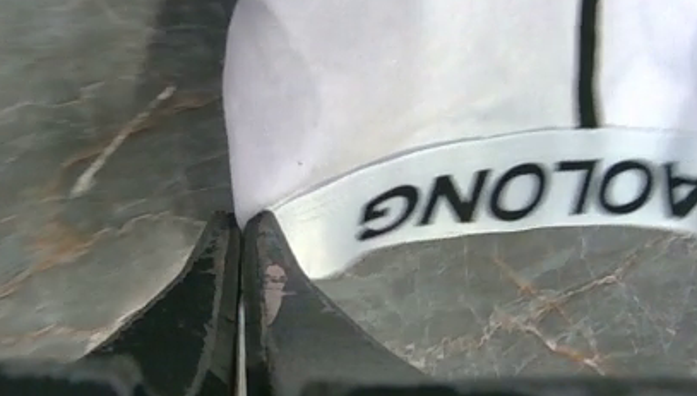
Determine whether the spot at x=692, y=2 is located at a distance greater than 49 cm from the camera. Reply YES or NO. -> NO
Looking at this photo, would you say the spot at x=449, y=348 is nearer to the camera than the spot at x=415, y=216? Reply YES or NO. -> NO
Is the spot at x=512, y=122 less than 30 cm away from where the picture was taken? Reply YES or NO. -> YES
What's the distance to the spot at x=262, y=180 from the camera position, in centimeters? -> 15.7
